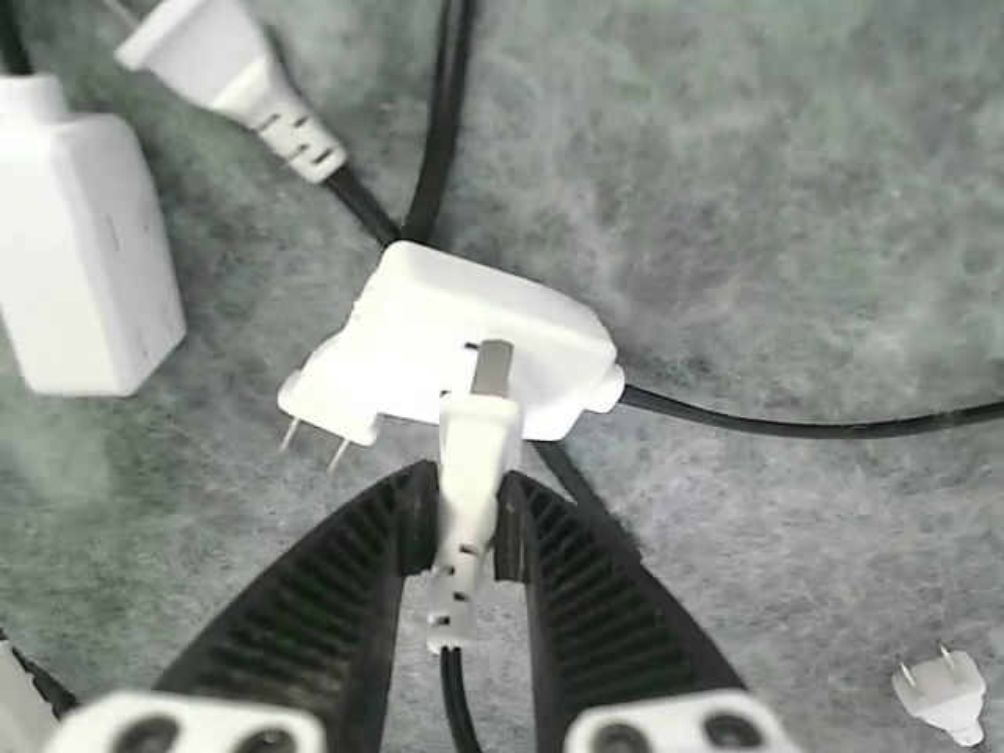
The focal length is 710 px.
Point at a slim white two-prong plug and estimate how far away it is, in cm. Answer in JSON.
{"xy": [468, 472], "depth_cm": 12.9}
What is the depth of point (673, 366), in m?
0.165
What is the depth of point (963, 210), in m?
0.146
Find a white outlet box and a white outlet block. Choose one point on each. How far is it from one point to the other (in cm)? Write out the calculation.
White outlet box: at (79, 236), depth ≈ 12.3 cm
White outlet block: at (457, 353), depth ≈ 13.6 cm
Difference in the image plane ≈ 6.7 cm
Depth difference = 13.6 - 12.3 = 1.3 cm
Distance = √(difference in the image plane² + depth difference²) = √(6.7² + 1.3²) = 6.8 cm
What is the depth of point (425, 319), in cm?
13.1
